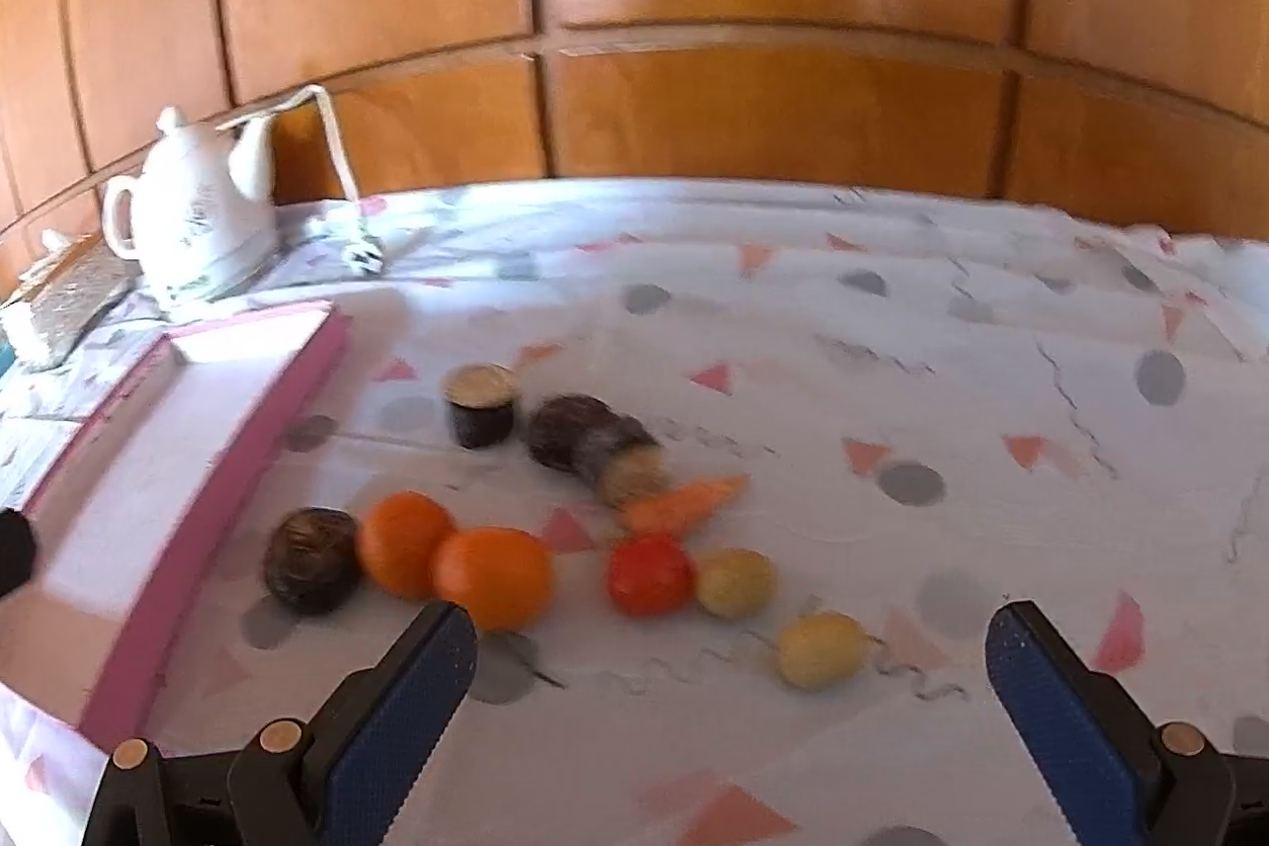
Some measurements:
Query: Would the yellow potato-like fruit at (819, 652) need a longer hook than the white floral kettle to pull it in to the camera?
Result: no
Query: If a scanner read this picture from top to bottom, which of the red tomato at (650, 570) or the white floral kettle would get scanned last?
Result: the red tomato
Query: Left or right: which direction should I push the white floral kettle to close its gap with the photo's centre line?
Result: right
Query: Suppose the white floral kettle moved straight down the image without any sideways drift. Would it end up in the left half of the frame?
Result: yes
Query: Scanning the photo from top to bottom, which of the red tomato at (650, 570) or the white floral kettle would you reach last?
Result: the red tomato
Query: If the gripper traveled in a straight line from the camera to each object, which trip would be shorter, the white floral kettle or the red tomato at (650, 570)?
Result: the red tomato
